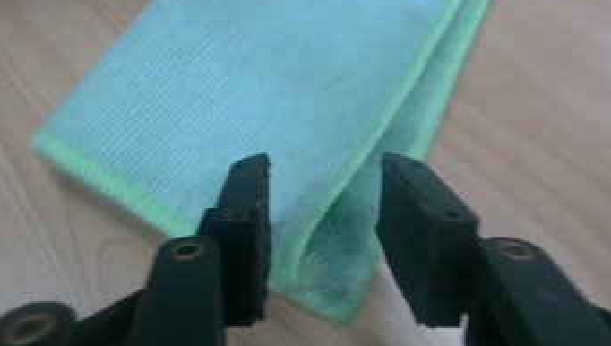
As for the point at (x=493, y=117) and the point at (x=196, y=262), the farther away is the point at (x=493, y=117).
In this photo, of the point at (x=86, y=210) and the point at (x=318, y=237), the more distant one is the point at (x=86, y=210).
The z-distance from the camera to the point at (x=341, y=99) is 6in.
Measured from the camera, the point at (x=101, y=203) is 6in away.
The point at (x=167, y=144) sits 5in from the camera.
